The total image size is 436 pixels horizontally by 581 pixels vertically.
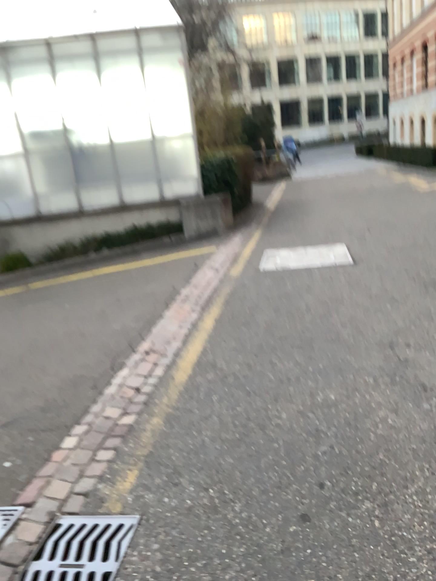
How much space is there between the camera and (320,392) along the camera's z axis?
9.17 feet

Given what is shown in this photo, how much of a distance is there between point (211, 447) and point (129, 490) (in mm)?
446

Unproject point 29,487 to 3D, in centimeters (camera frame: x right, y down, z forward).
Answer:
(-86, 94, 223)

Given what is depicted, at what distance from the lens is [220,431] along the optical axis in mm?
2541

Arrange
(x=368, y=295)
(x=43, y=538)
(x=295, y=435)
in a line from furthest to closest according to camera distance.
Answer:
(x=368, y=295) → (x=295, y=435) → (x=43, y=538)

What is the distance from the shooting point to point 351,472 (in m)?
2.10

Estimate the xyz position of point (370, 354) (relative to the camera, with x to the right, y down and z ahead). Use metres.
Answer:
(1.00, 0.46, 3.19)

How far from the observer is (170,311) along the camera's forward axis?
182 inches

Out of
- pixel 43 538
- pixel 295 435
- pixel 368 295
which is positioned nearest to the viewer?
pixel 43 538

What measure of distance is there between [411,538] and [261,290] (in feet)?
10.7

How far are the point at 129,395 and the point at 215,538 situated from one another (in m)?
1.37

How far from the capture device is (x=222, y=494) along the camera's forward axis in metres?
2.06

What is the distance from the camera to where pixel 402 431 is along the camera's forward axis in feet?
7.62

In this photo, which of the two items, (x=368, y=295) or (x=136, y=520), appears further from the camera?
(x=368, y=295)

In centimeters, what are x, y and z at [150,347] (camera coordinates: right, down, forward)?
(-53, 49, 381)

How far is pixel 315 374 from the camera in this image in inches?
119

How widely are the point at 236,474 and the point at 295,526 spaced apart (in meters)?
0.40

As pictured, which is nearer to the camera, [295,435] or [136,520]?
[136,520]

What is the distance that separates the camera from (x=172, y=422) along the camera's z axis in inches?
106

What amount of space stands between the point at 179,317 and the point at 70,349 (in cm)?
98

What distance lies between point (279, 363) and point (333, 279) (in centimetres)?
192

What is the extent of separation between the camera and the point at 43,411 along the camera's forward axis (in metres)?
3.01

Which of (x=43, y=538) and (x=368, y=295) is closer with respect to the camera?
(x=43, y=538)
